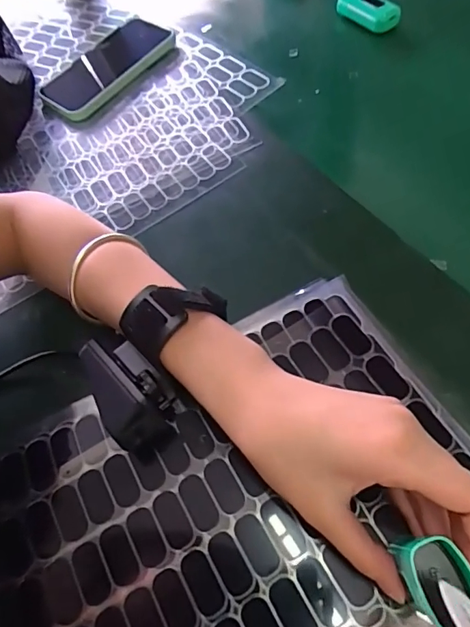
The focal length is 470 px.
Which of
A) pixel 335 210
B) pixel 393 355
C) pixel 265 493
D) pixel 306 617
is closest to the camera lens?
pixel 306 617

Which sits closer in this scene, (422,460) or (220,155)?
(422,460)

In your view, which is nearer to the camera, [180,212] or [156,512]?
[156,512]

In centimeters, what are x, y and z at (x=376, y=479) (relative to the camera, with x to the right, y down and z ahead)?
(6.1, 7.1, 20.8)

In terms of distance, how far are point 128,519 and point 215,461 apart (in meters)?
0.057

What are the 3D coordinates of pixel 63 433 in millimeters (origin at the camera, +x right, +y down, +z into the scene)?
(-108, 75, 302)

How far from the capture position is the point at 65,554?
268 millimetres

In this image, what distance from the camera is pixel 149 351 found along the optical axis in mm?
269

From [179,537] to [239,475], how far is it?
0.151ft

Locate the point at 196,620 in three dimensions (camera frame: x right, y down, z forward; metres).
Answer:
(-0.020, 0.155, 0.248)

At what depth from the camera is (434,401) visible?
29.1cm

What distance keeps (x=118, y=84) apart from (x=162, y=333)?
329mm

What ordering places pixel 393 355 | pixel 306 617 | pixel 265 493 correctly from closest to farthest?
pixel 306 617
pixel 265 493
pixel 393 355

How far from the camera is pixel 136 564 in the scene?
0.859ft

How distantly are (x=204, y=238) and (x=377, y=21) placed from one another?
31.9 centimetres

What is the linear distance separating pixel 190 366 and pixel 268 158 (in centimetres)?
22.8

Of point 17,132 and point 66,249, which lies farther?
point 17,132

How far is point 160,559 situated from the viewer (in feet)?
0.858

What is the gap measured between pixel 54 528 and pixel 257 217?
252mm

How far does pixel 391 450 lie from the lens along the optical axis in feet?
0.659

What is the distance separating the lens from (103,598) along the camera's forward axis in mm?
256

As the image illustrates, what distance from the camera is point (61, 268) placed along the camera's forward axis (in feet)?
1.066

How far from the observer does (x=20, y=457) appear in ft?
0.980
